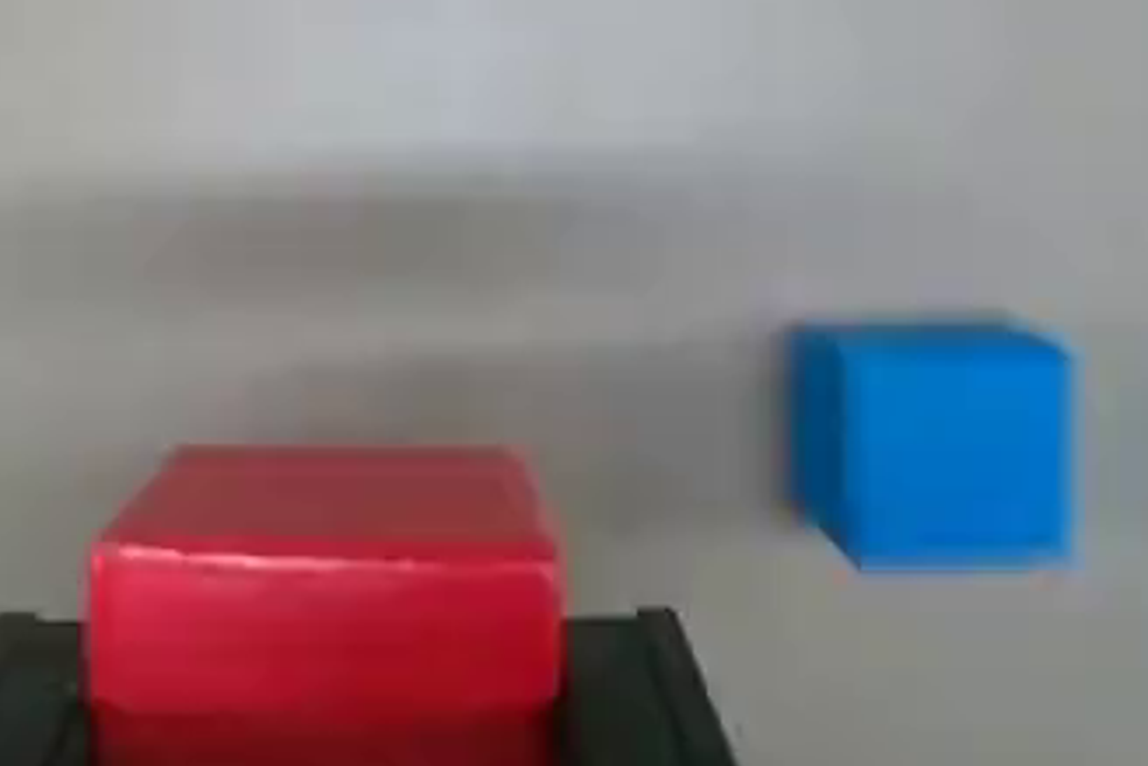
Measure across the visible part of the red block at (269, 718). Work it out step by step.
Physical size ≈ 4.2 cm
Endpoints: (92, 718), (547, 718)
Size in pixels = 547 − 92 = 455 px
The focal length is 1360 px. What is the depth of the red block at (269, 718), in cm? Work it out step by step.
Depth = focal length × physical size ÷ size in pixels = 1360 × 4.2 ÷ 455 = 12.6 cm
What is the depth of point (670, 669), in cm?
12.8
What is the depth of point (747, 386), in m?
0.343
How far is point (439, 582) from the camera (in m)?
0.124
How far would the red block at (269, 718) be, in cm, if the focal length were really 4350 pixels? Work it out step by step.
Depth = focal length × physical size ÷ size in pixels = 4350 × 4.2 ÷ 455 = 40.2 cm
